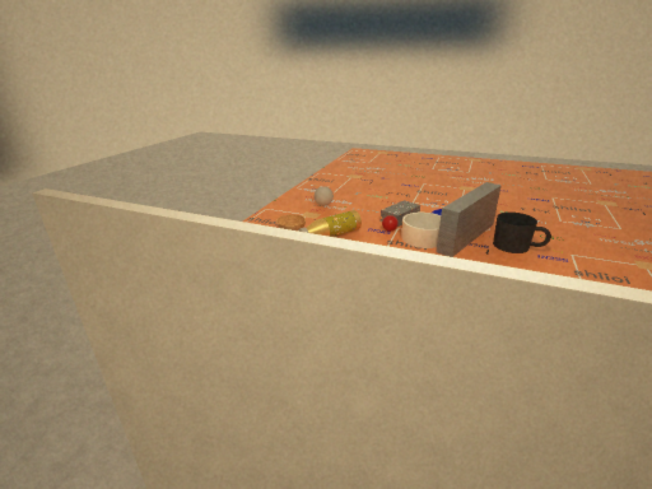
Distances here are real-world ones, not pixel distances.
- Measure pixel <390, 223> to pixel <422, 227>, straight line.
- 3.4 inches
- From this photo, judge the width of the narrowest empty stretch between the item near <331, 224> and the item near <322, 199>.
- 5.3 inches
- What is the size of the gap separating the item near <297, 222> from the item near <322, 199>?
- 4.9 inches
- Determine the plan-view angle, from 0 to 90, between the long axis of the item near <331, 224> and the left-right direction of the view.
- 32 degrees
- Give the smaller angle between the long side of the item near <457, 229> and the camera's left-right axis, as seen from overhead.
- 47 degrees
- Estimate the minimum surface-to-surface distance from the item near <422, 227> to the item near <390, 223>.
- 0.6 inches
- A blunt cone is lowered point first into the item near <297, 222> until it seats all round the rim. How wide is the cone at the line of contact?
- 2.7 inches
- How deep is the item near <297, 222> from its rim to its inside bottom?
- 0.8 inches
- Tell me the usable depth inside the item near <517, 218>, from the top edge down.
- 2.5 inches
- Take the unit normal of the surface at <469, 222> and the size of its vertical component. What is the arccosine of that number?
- 90 degrees
